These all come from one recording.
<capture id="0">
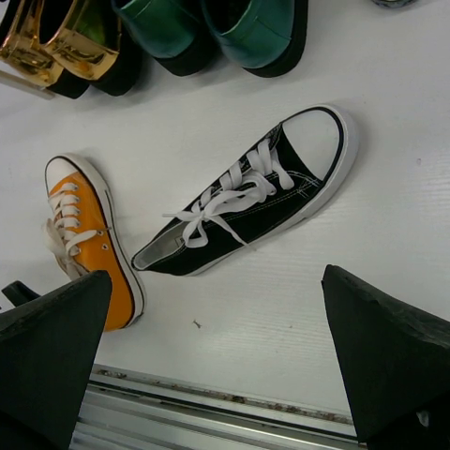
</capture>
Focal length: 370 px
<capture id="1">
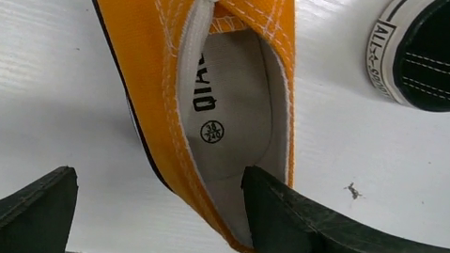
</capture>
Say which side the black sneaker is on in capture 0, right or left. right
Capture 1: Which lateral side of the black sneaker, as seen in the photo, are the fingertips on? left
